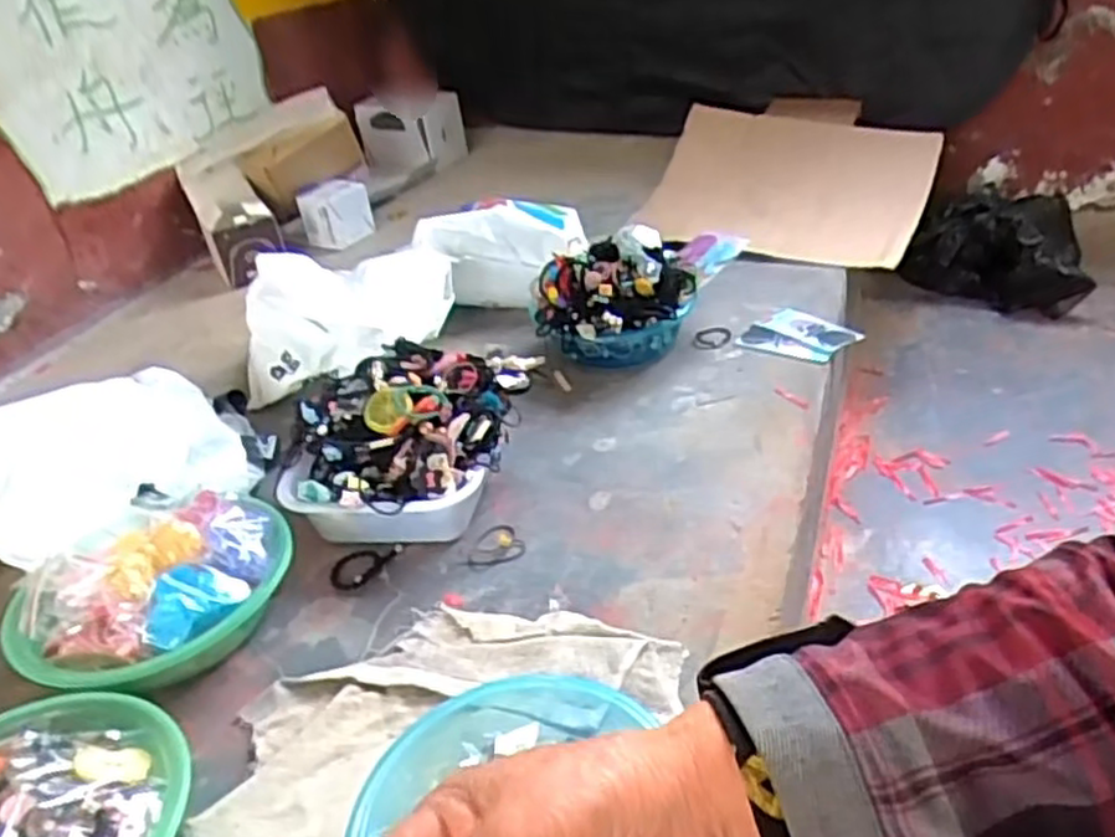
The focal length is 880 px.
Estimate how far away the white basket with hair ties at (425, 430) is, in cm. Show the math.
Edge pixels: (280, 503), (543, 358)
True size ≈ 32.9 cm
Apparent size = √((543 − 280)² + (503 − 358)²) = 300 px
Distance from the camera = focal length × true size ÷ apparent size = 880 × 32.9 ÷ 300 = 96.5 cm
